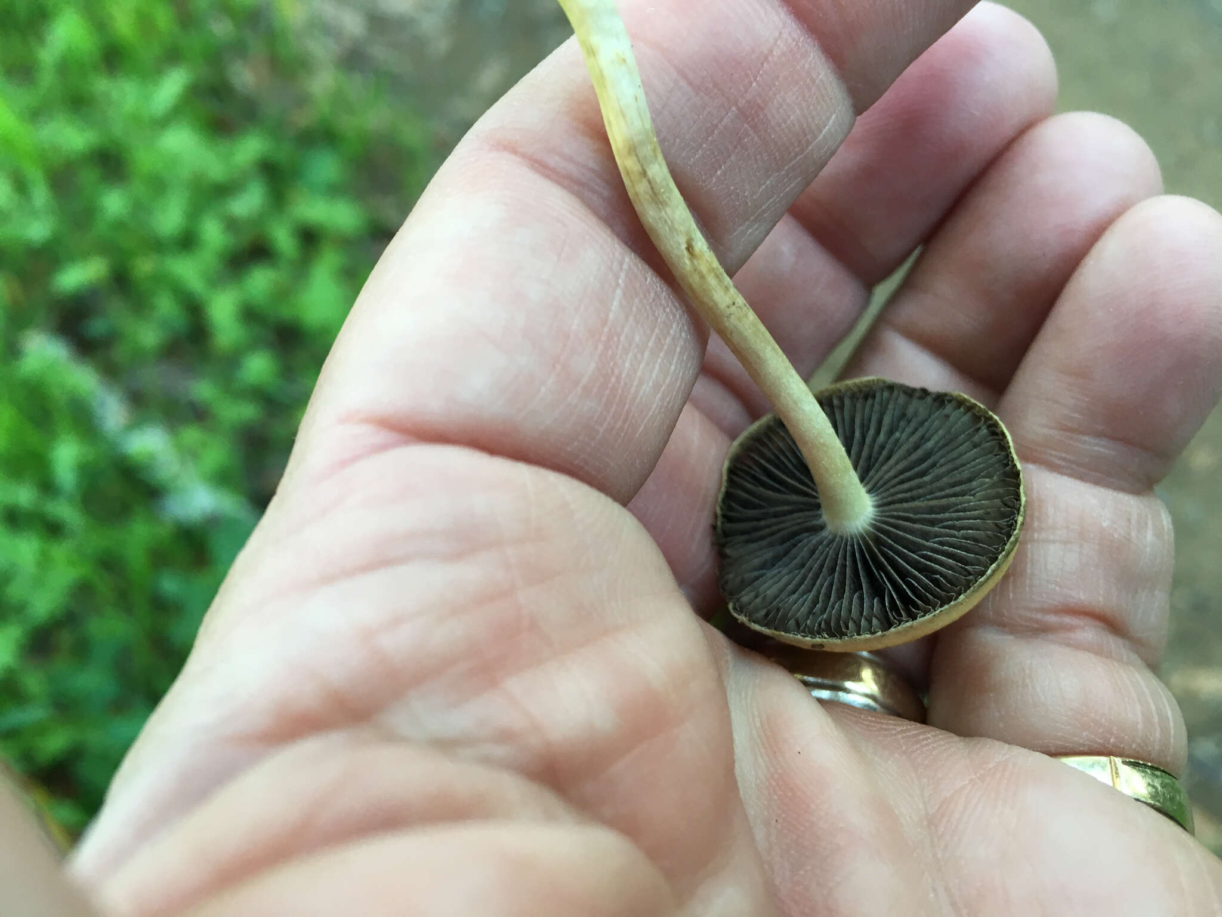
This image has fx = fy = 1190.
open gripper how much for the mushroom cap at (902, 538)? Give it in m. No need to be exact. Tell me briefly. The breadth of the mushroom cap at (902, 538) is about 0.03 meters.
